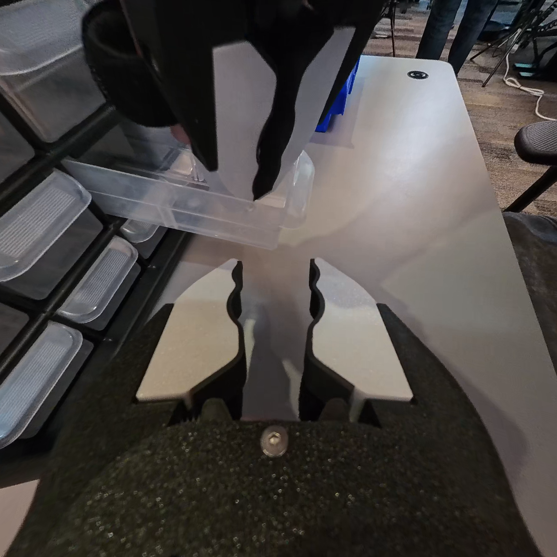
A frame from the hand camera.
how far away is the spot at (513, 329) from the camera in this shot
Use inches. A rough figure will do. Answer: ~7 inches
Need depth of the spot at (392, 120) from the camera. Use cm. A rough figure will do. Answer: ~34 centimetres
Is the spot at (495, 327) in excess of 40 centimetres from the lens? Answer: No
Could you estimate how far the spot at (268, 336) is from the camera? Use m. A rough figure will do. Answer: ~0.18 metres
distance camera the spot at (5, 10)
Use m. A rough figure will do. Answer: ~0.08 metres
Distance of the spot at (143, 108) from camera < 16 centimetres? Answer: Yes
